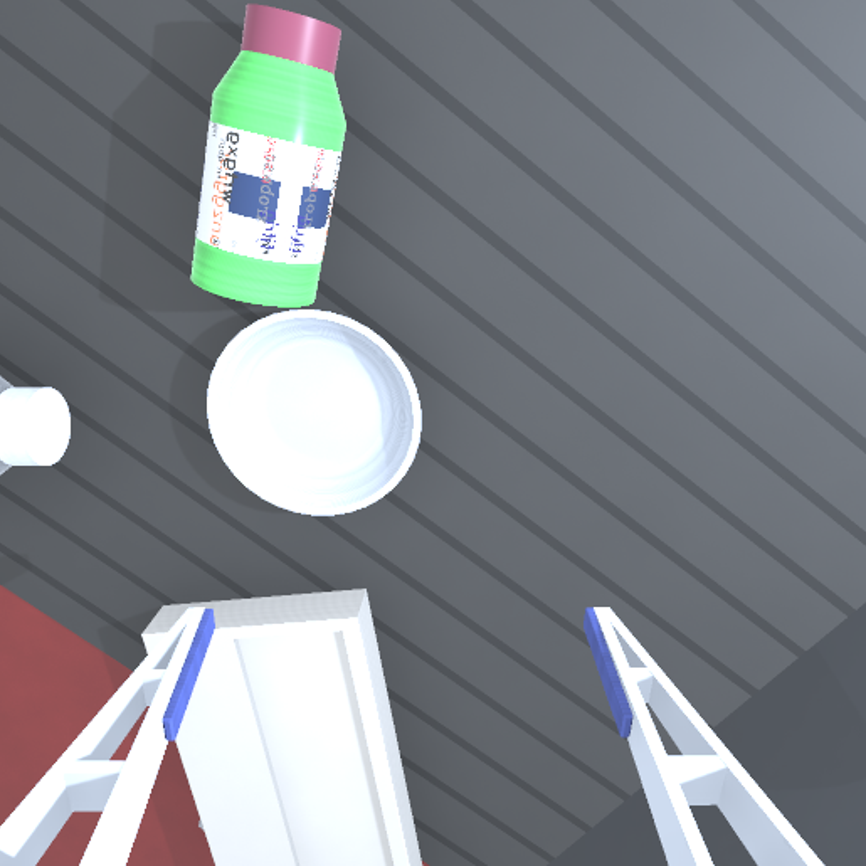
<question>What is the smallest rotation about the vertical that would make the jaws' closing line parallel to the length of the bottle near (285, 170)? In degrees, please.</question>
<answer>78 degrees</answer>
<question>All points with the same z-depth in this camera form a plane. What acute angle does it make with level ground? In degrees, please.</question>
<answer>21 degrees</answer>
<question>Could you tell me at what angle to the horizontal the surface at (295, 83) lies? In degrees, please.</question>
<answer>36 degrees</answer>
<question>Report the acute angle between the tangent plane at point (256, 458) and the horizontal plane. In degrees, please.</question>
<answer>42 degrees</answer>
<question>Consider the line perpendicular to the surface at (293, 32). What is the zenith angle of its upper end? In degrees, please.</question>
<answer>17 degrees</answer>
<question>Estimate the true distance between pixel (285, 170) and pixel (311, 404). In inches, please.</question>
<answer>4 in</answer>
